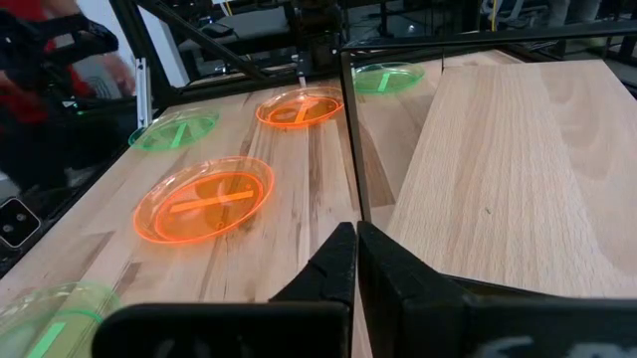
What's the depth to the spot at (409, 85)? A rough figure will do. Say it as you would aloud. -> Five hundred ninety-eight millimetres
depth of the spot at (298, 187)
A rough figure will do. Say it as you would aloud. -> Three hundred eighty-one millimetres
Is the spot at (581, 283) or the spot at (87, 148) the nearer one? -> The spot at (581, 283)
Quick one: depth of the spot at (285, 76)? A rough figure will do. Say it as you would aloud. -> Seven hundred seventeen millimetres
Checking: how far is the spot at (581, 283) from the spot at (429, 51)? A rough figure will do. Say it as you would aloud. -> Six hundred sixty-nine millimetres
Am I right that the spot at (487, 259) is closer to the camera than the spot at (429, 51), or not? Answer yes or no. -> Yes
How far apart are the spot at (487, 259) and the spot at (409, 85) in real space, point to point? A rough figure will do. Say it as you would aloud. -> Four hundred fifty-eight millimetres
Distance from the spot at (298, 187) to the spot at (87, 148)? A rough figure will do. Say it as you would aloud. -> Five hundred seventy-five millimetres
